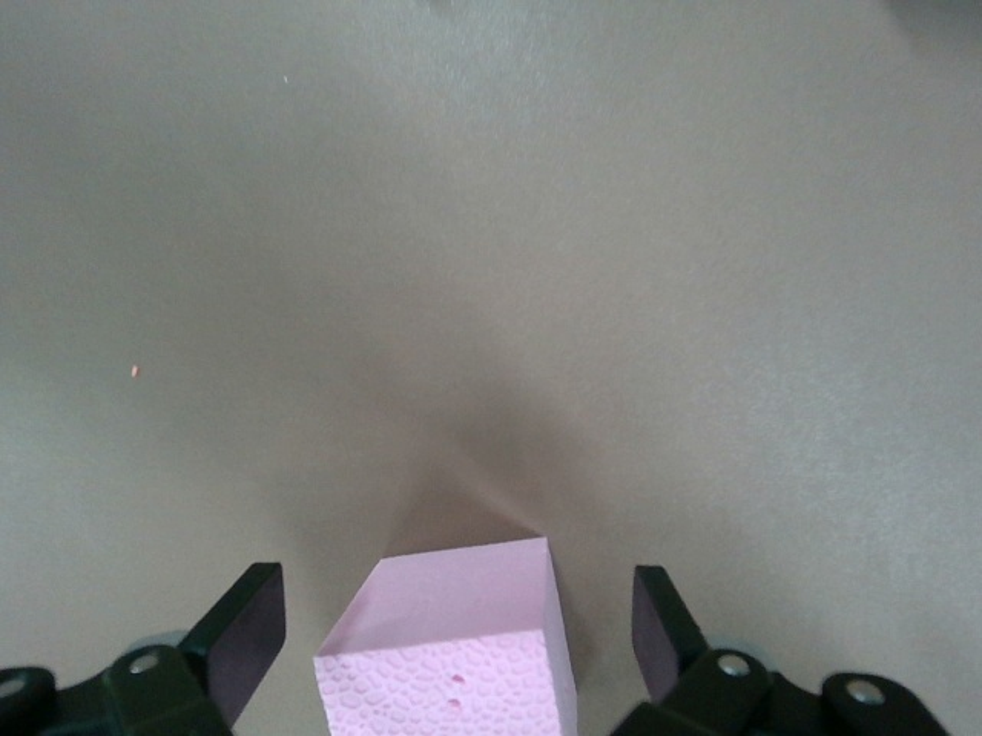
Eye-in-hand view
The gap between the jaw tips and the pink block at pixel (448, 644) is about 19 mm.
